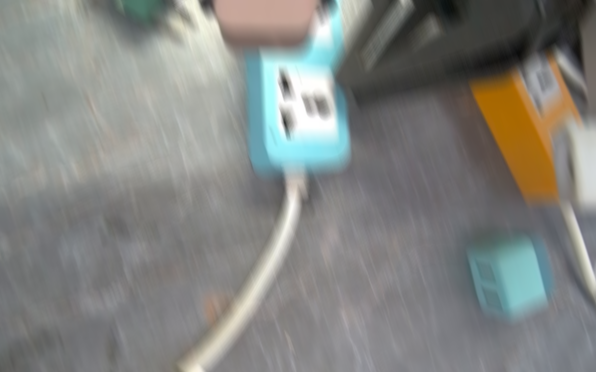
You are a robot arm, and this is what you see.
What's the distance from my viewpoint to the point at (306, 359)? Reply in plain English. It's roughly 19.5 cm from the lens.
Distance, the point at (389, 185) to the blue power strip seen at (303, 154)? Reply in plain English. Straight line: 8.5 cm.
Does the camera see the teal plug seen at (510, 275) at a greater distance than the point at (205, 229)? Yes.
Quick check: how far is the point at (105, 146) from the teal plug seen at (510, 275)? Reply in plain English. They're about 26.0 cm apart.
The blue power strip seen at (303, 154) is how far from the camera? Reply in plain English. It's 16.7 cm away.
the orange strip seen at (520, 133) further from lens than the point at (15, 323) Yes.
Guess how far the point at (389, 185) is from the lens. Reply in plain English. It's 22.5 cm away.
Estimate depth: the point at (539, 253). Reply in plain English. The depth is 23.8 cm.
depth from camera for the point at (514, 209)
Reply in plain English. 27.1 cm.
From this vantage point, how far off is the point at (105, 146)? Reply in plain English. Roughly 15.8 cm from the viewpoint.
